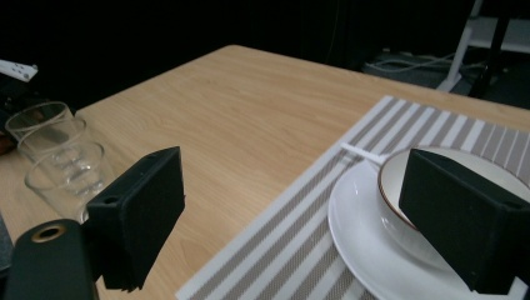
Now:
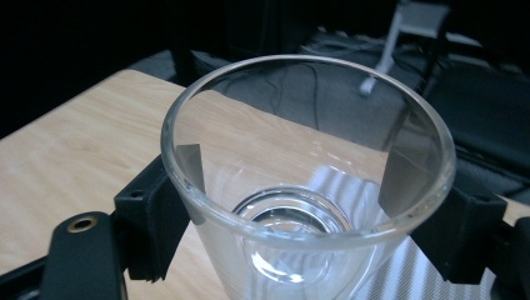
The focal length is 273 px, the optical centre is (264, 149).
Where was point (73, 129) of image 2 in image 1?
[198, 73]
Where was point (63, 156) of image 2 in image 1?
[194, 85]
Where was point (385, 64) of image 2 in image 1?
[451, 79]
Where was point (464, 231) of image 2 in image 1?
on the gripper
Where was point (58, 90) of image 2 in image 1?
hidden
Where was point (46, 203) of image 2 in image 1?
[187, 105]
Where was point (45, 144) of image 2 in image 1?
[181, 80]
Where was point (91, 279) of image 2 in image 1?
on the gripper
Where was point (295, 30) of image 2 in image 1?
[361, 47]
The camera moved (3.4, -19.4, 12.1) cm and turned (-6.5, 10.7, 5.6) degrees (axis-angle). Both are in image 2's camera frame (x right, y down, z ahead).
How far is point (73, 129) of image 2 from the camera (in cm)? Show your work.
Match in image 1: (198, 73)
Lens distortion: small
With the camera's turn undone = (198, 73) rotated by (6.5, -10.7, -5.6) degrees = (127, 42)
Disparity in y = 42 - 129 = -87 px
Pixels from centre = 42 - 149 = -107 px
Depth = (focal length * move down - pixels from centre * move ahead) / disparity = (273 * (-19.4) - (-107) * 12.1) / (-87) = (-5296.2 - (-1294.7)) / (-87) = -4001.5 / (-87) = 46.0 cm
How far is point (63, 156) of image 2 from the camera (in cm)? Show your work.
Match in image 1: (194, 85)
Lens distortion: small
With the camera's turn undone = (194, 85) rotated by (6.5, -10.7, -5.6) degrees = (124, 56)
Disparity in y = 56 - 156 = -100 px
Pixels from centre = 56 - 149 = -93 px
Depth = (focal length * move down - pixels from centre * move ahead) / disparity = (273 * (-19.4) - (-93) * 12.1) / (-100) = (-5296.2 - (-1125.3)) / (-100) = -4170.9 / (-100) = 41.7 cm
